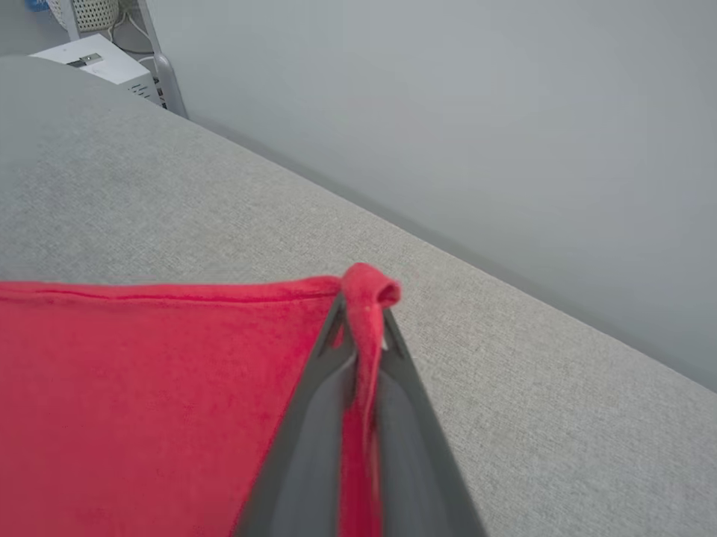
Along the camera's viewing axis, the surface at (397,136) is 47.9 centimetres out.
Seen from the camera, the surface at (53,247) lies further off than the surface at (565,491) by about 4.5 centimetres.
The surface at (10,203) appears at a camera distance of 28.4 centimetres.
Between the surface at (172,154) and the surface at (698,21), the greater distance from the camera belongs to the surface at (172,154).
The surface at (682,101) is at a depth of 28.8 centimetres.
